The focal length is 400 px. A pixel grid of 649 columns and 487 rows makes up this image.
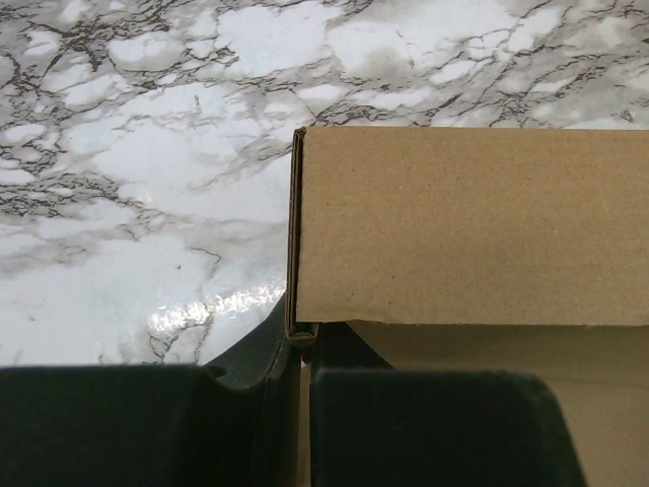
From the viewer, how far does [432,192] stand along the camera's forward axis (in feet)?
0.30

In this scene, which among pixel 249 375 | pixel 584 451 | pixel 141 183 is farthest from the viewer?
pixel 141 183

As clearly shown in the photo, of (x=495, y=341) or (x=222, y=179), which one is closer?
(x=495, y=341)

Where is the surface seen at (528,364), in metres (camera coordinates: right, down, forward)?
(0.086, 0.049, 0.167)

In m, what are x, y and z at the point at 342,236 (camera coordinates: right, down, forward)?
(0.003, -0.003, 0.089)

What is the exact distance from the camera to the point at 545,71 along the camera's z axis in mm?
197

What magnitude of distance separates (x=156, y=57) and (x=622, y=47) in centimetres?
23.7

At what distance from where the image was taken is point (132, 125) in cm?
19.9

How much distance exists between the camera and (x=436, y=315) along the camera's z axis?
0.08 meters

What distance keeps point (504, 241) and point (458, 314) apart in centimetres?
1.9

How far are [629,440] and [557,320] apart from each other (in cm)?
13.0

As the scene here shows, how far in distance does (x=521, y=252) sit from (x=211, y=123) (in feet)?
0.54

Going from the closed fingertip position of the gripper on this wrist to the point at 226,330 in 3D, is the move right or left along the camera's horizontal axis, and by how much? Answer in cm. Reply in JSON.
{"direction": "left", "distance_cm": 3.9}

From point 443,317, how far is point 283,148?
13.6 cm

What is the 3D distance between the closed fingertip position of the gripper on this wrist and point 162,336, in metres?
0.08

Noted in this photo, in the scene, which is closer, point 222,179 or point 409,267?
point 409,267

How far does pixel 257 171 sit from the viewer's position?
0.19 meters

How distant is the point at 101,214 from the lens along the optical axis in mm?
191

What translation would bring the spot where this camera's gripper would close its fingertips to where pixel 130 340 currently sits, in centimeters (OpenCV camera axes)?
(-8.4, 2.3, 3.2)

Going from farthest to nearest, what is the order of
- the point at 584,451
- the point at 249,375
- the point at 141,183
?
1. the point at 141,183
2. the point at 584,451
3. the point at 249,375

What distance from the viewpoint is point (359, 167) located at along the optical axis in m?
0.10

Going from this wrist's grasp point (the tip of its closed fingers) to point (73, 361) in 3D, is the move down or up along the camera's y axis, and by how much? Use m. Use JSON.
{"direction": "down", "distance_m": 0.033}

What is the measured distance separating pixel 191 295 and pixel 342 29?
0.504ft

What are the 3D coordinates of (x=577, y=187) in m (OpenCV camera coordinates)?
(0.058, -0.014, 0.091)

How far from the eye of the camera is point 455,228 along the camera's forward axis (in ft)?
0.29

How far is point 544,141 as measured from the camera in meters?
0.10

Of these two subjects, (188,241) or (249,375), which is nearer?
(249,375)
